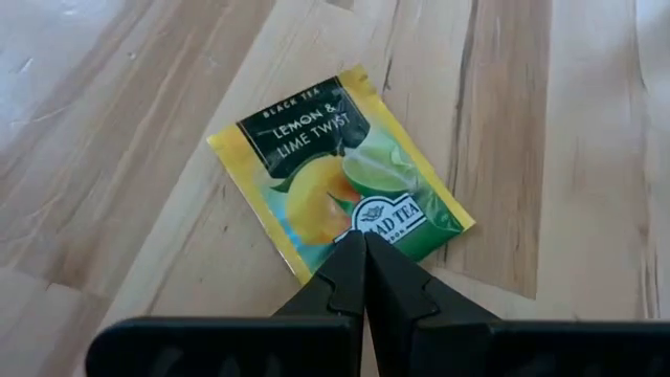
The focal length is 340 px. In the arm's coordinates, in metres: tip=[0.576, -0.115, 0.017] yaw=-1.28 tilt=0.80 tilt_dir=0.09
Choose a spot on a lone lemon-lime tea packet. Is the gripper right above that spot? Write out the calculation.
Lone lemon-lime tea packet: at (340, 172)
Going straight down, the gripper lands at: (368, 250)
Error right in the picture: about -0.011 m
Error up in the picture: about 0.024 m
Picture right, in the arm's axes = (cos(yaw), sin(yaw)) = (cos(-1.28), sin(-1.28)) = (0.287, -0.958)
Picture up, in the arm's axes = (-sin(yaw), cos(yaw)) = (0.958, 0.287)
Move = error right * picture right + error up * picture up = -0.011 * (0.287, -0.958) + 0.024 * (0.958, 0.287) = (0.020, 0.017) m
New position = tip + move = (0.576, -0.115) + (0.020, 0.017) = (0.596, -0.098) m
Distance to move = sqrt(0.020^2 + 0.017^2) = 0.026 m
Lined up (within 0.02 m)? 0.026 >= 0.02, so no
